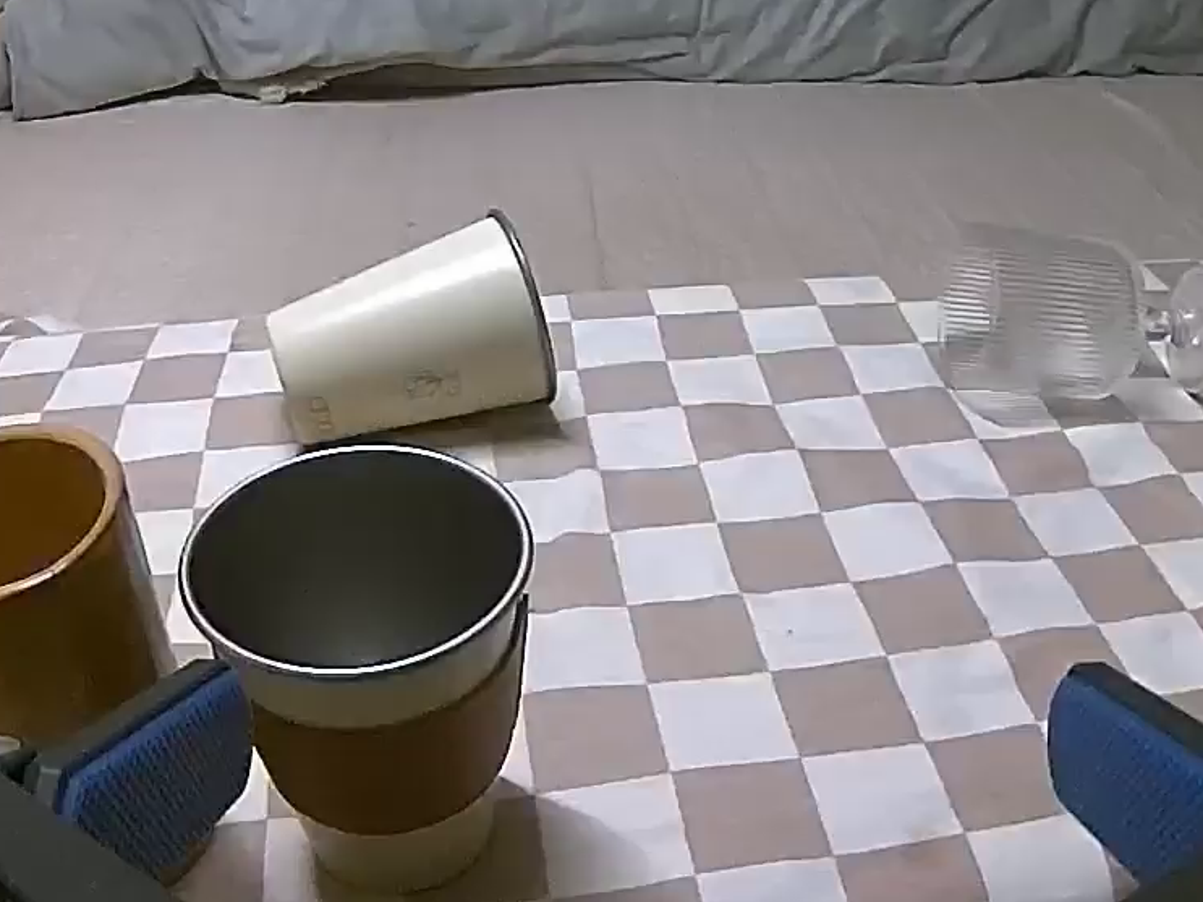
Input: What's the actual width across the cream metal cup near (441, 329)?
Output: 0.066m
Input: What depth would a depth sensor at the camera report for the cream metal cup near (441, 329)?
Output: 0.462m
Input: Checking: how far is the checkered cloth from my camera right now?
Output: 0.419m
